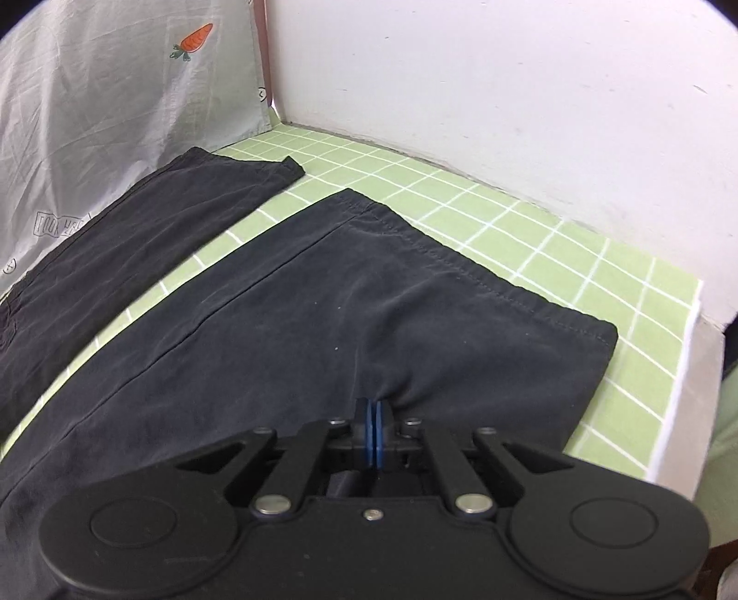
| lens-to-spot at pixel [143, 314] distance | 23.1cm |
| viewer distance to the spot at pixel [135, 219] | 32.8cm |
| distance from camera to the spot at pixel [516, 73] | 22.6cm |
